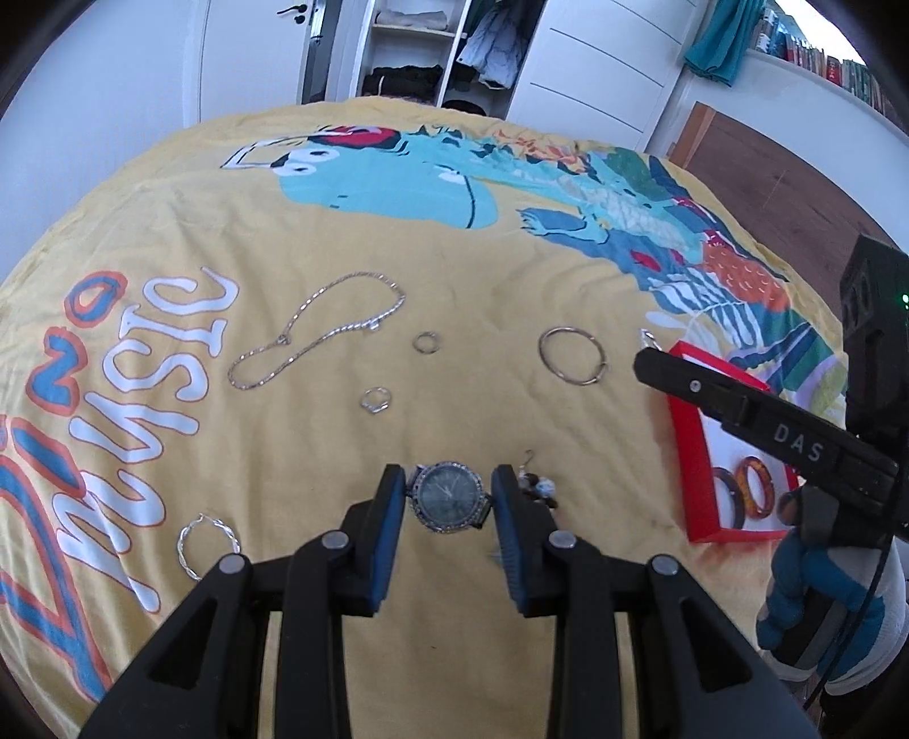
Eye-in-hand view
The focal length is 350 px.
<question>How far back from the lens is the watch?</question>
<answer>11.0 cm</answer>
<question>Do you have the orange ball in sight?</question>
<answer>no</answer>
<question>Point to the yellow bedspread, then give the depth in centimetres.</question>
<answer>(483, 272), 34.8 cm</answer>
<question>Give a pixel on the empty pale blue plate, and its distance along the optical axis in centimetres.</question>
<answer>This photo doesn't show any empty pale blue plate.</answer>
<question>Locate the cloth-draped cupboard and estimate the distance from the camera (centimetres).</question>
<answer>I can't find the cloth-draped cupboard in this picture.</answer>
